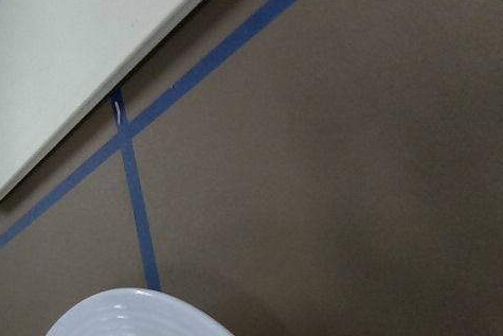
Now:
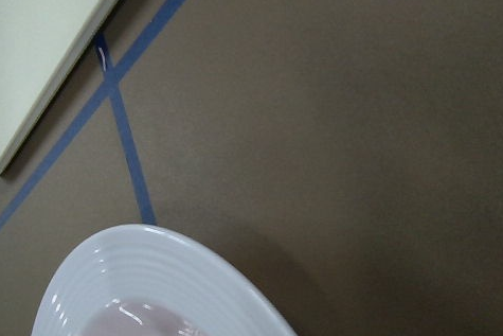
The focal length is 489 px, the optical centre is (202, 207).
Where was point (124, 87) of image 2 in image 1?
[137, 144]
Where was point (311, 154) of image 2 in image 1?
[321, 241]
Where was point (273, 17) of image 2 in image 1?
[294, 109]
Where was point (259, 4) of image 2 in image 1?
[281, 95]
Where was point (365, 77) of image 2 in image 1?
[378, 181]
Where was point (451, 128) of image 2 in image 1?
[454, 242]
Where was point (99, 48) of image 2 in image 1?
[114, 101]
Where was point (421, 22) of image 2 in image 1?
[433, 142]
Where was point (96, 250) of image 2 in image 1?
[98, 309]
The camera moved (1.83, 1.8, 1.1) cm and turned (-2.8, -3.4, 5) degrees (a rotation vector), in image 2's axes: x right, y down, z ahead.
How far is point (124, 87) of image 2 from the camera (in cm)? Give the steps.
Match in image 1: (137, 144)
Lens distortion: small
With the camera's turn undone = (137, 144) rotated by (2.8, 3.4, -5) degrees = (160, 125)
Disparity in y = 125 − 87 = 38 px
Pixels from centre = 125 − 207 = -82 px
Depth = (focal length × move down − pixels from centre × move ahead) ÷ disparity = (489 × 1.8 − (-82) × 1.1) ÷ 38 = (880.2 − (-90.2)) ÷ 38 = 970.4 ÷ 38 = 25.5 cm
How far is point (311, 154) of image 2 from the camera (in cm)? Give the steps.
Match in image 1: (321, 241)
Lens distortion: small
With the camera's turn undone = (321, 241) rotated by (2.8, 3.4, -5) degrees = (353, 206)
Disparity in y = 206 − 154 = 52 px
Pixels from centre = 206 − 207 = -1 px
Depth = (focal length × move down − pixels from centre × move ahead) ÷ disparity = (489 × 1.8 − (-1) × 1.1) ÷ 52 = (880.2 − (-1.1)) ÷ 52 = 881.3 ÷ 52 = 16.9 cm
